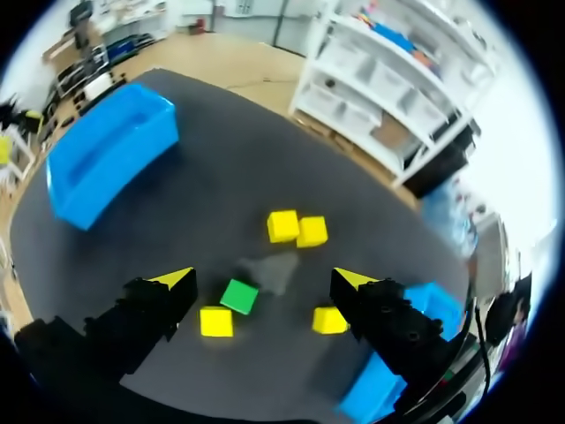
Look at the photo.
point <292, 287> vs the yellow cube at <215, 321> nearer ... The yellow cube at <215, 321>
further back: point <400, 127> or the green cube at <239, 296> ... Point <400, 127>
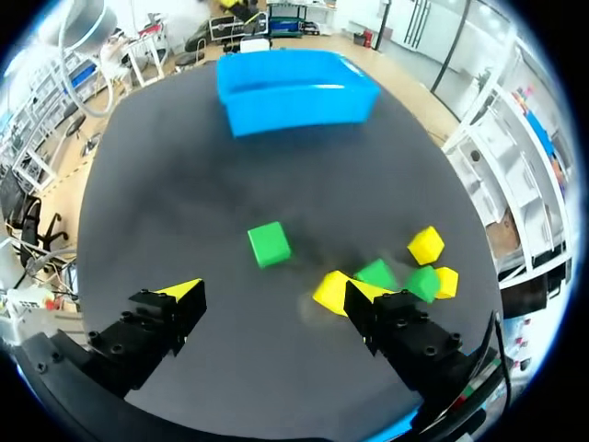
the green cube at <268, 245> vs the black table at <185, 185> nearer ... The green cube
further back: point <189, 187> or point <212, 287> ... Point <189, 187>
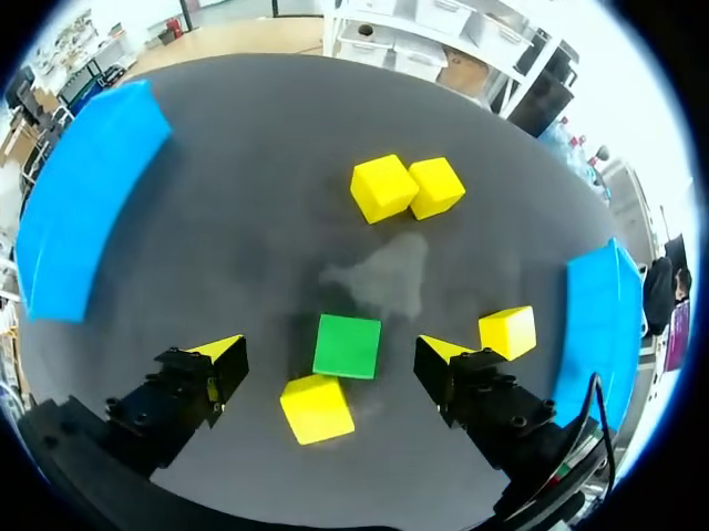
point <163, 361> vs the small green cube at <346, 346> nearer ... Point <163, 361>
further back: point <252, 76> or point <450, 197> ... Point <252, 76>
